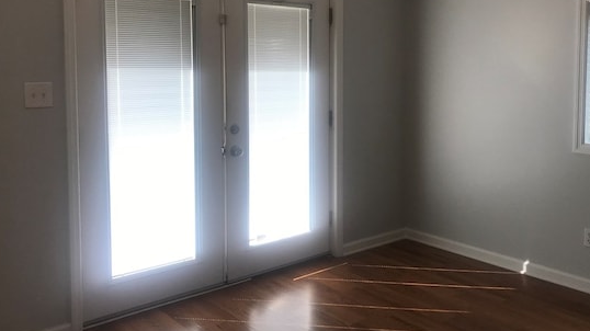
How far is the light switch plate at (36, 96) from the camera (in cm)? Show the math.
Edges: (24, 95), (53, 95)
Physical size ~ 14.3 cm
Size in the image = 53 - 24 = 29 px
Focal length ~ 580 px
Depth = focal length * physical size / size in the image = 580 * 14.3 / 29 = 286.0 cm
